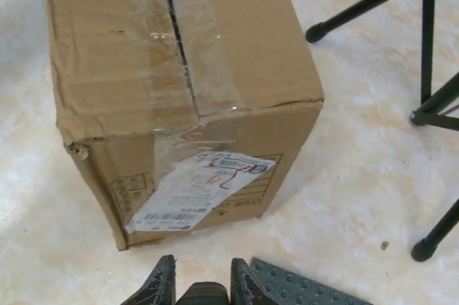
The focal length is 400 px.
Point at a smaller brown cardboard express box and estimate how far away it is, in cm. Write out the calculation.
Position in the image: (190, 93)
Edge pixels: (57, 121), (322, 95)
Size in the image = √((322 − 57)² + (121 − 95)²) = 266 px
Real size ≈ 15.7 cm
Depth = focal length × real size ÷ size in the image = 400 × 15.7 ÷ 266 = 23.6 cm
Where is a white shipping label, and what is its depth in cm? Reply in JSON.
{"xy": [206, 177], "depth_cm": 28.5}
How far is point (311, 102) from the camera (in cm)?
24.0
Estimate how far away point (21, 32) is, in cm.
44.6
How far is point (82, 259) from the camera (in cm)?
38.8
